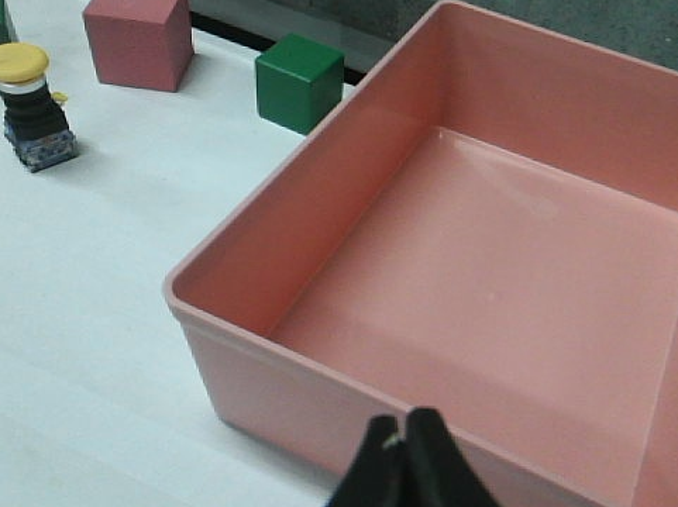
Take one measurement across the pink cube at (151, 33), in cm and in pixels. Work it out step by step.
Real span ≈ 7.9 cm
Opposite edges: (84, 25), (191, 39)
Apparent span = sqrt((191 - 84)^2 + (39 - 25)^2) = 108 px
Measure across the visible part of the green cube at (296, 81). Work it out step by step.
Real span ≈ 6.6 cm
Opposite edges: (281, 124), (312, 41)
Apparent span = sqrt((312 - 281)^2 + (124 - 41)^2) = 89 px
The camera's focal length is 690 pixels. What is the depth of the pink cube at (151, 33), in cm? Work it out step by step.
Distance = focal length * real span / apparent span = 690 * 7.9 / 108 = 50.5 cm
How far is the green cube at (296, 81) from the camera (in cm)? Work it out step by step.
Distance = focal length * real span / apparent span = 690 * 6.6 / 89 = 51.2 cm
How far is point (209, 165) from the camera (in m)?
0.50
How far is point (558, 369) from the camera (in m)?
0.41
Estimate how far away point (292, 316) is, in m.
0.41
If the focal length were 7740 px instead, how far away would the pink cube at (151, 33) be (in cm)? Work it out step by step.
Distance = focal length * real span / apparent span = 7740 * 7.9 / 108 = 566.2 cm
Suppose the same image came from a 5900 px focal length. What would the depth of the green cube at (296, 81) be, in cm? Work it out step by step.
Distance = focal length * real span / apparent span = 5900 * 6.6 / 89 = 437.5 cm
